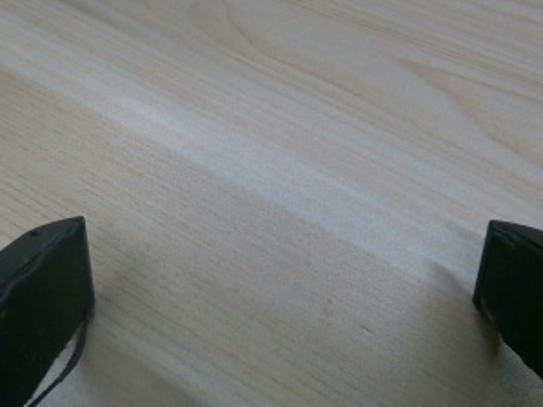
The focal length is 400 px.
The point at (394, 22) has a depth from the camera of 14.8 centimeters.
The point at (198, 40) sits 13.8 centimeters from the camera.
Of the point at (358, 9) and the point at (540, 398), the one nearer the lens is the point at (540, 398).
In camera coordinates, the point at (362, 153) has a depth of 12.0 centimeters.
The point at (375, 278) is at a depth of 10.2 centimeters.
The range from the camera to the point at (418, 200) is 11.4 centimeters.
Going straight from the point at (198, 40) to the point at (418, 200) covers 9.1 centimeters.
